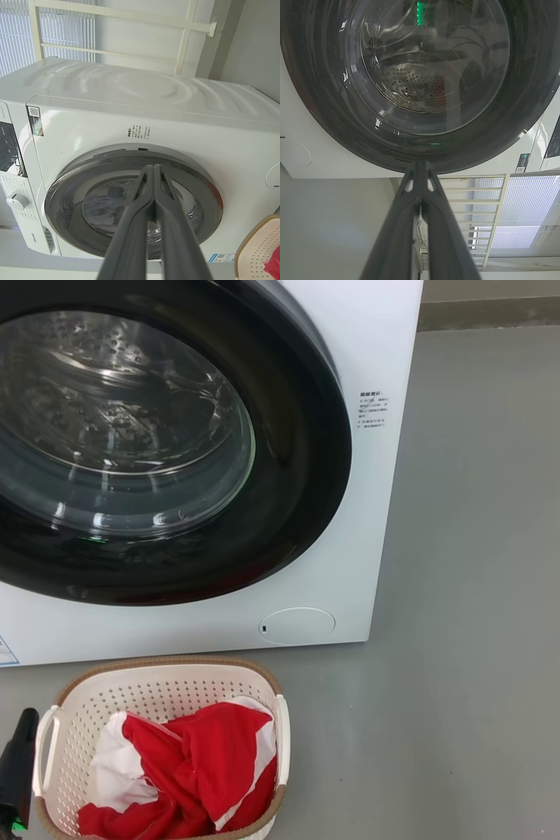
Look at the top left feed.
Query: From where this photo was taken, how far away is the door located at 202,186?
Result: approximately 0.424 m
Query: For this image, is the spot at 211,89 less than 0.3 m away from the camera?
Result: nope
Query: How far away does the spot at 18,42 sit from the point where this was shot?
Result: approximately 1.088 m
